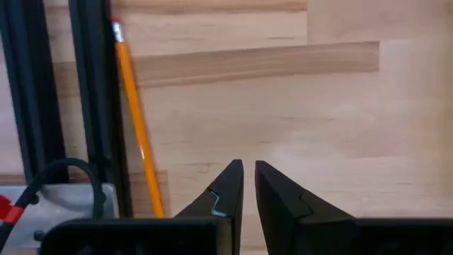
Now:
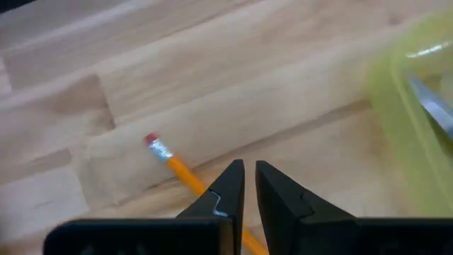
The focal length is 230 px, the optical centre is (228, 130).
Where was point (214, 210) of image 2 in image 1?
on the gripper
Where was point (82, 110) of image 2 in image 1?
out of view
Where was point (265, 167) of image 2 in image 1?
on the gripper
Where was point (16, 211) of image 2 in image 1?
out of view
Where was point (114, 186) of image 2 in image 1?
out of view
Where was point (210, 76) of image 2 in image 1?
out of view
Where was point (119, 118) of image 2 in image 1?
out of view
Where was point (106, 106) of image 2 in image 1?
out of view
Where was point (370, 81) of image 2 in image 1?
out of view
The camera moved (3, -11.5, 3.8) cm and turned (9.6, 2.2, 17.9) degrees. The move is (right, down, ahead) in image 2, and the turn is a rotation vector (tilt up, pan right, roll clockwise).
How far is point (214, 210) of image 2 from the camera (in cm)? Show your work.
In image 1: it moves with the camera, so can't triangulate
Depth ≈ 6.1 cm
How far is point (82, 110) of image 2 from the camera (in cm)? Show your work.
In image 1: out of view, so can't triangulate
Depth ≈ 14.7 cm
